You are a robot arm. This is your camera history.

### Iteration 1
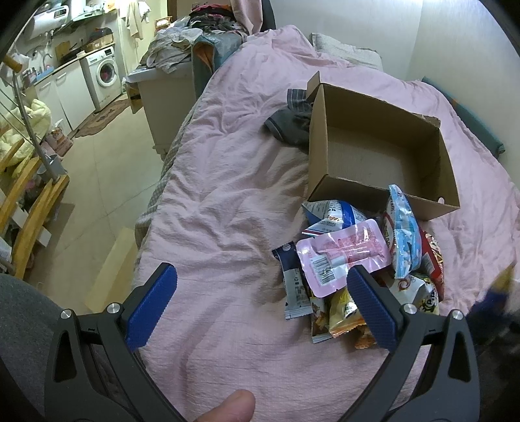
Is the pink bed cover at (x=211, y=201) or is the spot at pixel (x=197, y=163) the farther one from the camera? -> spot at pixel (x=197, y=163)
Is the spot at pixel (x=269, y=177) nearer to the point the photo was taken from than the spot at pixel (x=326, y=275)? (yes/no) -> no
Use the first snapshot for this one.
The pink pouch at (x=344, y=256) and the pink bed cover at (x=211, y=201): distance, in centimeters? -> 18.8
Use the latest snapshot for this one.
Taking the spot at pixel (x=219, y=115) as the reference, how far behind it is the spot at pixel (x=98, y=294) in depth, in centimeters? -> 8.3

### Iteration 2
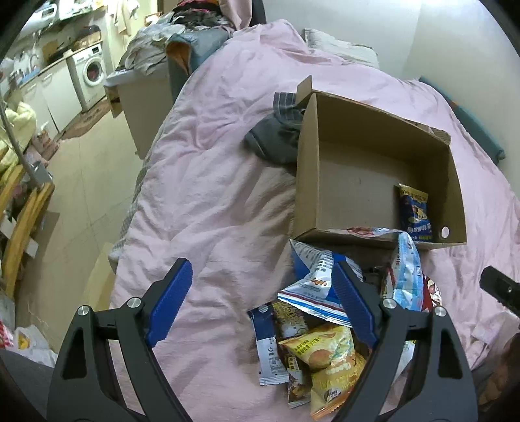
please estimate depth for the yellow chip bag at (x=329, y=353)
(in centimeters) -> 12.9

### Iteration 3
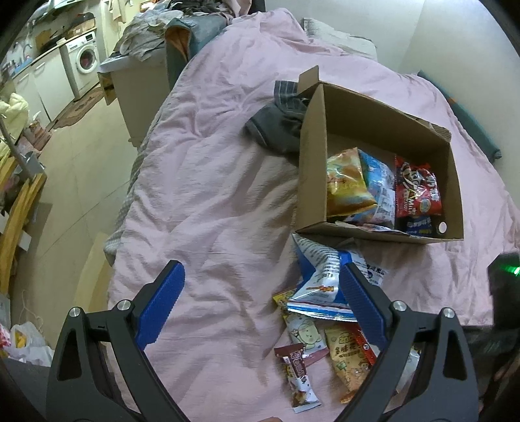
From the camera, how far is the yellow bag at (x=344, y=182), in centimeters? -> 22.1
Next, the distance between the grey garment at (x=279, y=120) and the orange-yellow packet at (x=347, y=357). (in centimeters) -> 36.8
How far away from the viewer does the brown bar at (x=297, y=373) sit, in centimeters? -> 14.4
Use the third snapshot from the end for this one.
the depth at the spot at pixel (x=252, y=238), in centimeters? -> 26.0
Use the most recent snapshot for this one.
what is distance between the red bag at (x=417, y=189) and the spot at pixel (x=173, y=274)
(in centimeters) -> 33.2
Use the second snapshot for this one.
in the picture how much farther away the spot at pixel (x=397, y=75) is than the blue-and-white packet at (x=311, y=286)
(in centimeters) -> 102.3
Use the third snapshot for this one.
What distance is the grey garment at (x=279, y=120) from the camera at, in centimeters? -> 32.6
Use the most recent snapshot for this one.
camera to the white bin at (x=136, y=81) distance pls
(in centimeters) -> 53.4
